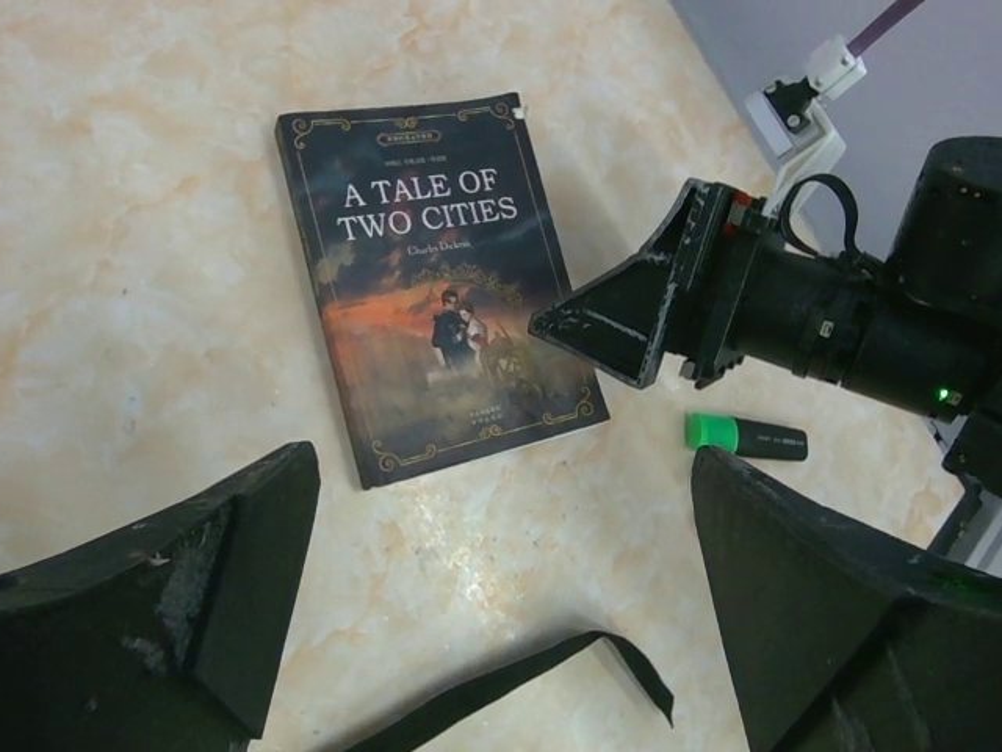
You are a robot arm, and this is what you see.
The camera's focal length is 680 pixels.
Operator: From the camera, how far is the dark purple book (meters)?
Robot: 0.392 meters.
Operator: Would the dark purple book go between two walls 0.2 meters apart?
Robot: Yes.
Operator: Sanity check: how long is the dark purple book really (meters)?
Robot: 0.208 meters.
